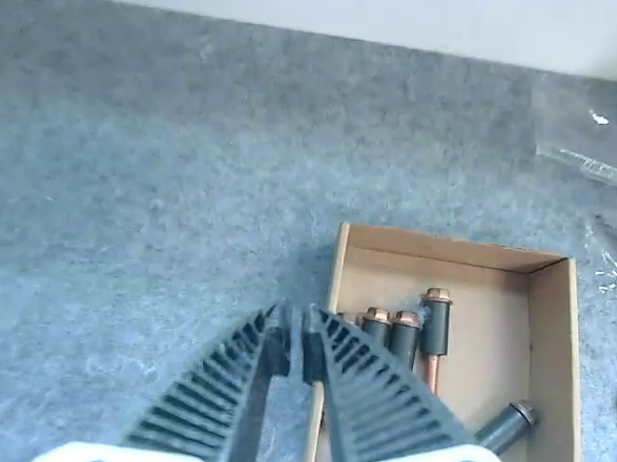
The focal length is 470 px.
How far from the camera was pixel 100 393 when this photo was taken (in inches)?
12.13

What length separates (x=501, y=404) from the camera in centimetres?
31.5

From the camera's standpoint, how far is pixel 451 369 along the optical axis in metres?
0.320

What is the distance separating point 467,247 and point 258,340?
23.1 centimetres

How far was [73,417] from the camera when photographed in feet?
0.995

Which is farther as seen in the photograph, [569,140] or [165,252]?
[569,140]

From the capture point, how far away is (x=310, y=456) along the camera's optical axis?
0.255 m

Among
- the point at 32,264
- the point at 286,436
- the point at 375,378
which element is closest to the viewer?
the point at 375,378

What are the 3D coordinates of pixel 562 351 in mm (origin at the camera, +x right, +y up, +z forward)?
(156, -74, 287)

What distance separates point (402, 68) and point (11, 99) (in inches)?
12.06

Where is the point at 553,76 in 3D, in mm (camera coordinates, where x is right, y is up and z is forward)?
(210, 133, 398)

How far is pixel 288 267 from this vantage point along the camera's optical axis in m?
0.338

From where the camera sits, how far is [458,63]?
0.397m

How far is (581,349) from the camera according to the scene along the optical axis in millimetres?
330

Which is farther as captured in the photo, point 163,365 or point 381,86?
point 381,86

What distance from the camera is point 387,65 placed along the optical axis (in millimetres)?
393

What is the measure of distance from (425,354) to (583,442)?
121 millimetres

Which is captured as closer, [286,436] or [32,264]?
[286,436]

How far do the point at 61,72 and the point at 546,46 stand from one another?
15.12 inches

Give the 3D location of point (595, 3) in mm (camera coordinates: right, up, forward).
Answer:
(204, 162, 327)

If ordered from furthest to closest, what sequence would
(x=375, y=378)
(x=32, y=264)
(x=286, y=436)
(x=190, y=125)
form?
(x=190, y=125), (x=32, y=264), (x=286, y=436), (x=375, y=378)

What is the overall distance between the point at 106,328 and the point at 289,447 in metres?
0.143

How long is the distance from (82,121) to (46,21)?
9.9cm
